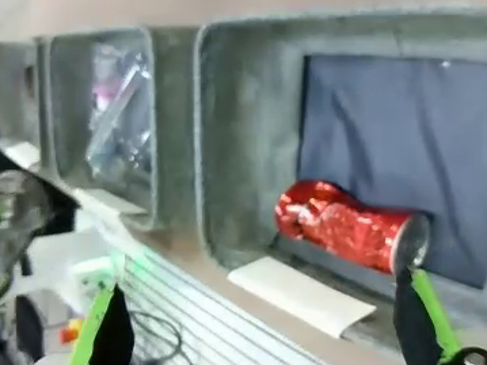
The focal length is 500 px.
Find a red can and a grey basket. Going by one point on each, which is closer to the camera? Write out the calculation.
Red can: at (384, 240), depth ≈ 35.4 cm
Grey basket: at (248, 59), depth ≈ 45.1 cm
Compare the depths: 35.4 < 45.1
Answer: red can
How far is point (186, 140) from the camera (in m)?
0.53
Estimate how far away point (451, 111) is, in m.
0.36
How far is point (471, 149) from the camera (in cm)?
34.8
